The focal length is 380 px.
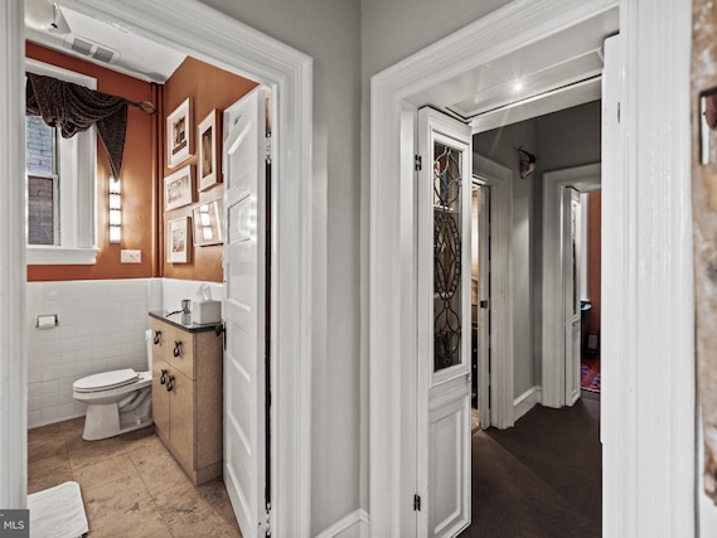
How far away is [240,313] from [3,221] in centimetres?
108

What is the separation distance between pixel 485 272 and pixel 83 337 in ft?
11.5

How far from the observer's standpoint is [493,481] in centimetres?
242

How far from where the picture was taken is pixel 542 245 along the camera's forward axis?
141 inches

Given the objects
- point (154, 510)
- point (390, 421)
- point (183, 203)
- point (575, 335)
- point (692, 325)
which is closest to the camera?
point (692, 325)

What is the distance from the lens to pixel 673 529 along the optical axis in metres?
0.96

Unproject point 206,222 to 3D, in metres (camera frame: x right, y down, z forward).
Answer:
(-1.14, -0.35, 2.77)

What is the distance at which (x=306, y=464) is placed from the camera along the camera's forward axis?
1526 millimetres

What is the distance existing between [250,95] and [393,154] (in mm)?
742

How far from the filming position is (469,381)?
79.7 inches

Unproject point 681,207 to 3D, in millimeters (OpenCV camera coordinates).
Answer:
(776, -149, 933)

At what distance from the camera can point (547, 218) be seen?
11.7ft

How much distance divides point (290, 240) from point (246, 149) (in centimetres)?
59

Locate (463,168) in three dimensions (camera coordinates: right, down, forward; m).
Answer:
(0.55, -0.53, 2.00)

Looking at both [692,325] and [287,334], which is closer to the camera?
[692,325]

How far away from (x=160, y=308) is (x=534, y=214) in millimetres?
3699

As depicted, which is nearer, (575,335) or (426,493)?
(426,493)

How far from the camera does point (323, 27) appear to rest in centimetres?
162

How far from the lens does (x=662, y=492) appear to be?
980mm

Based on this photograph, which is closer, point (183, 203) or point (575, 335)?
point (183, 203)

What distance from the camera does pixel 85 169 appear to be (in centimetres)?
319

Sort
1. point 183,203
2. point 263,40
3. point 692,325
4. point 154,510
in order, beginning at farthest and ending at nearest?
point 183,203 > point 154,510 > point 263,40 > point 692,325

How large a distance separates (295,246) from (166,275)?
2538 mm
